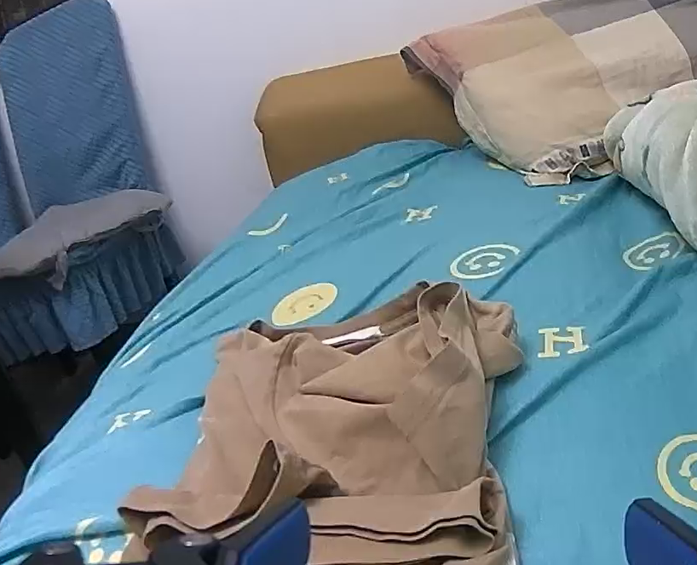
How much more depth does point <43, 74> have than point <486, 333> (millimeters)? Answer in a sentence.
I'd say 893 mm.
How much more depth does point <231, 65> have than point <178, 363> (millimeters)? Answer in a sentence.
I'd say 693 mm.
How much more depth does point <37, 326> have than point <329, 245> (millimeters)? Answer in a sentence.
I'd say 349 mm.
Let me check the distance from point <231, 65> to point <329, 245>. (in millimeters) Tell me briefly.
approx 715 mm
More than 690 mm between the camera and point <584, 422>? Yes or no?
No.
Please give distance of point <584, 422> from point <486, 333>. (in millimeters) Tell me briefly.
Just about 95 mm.
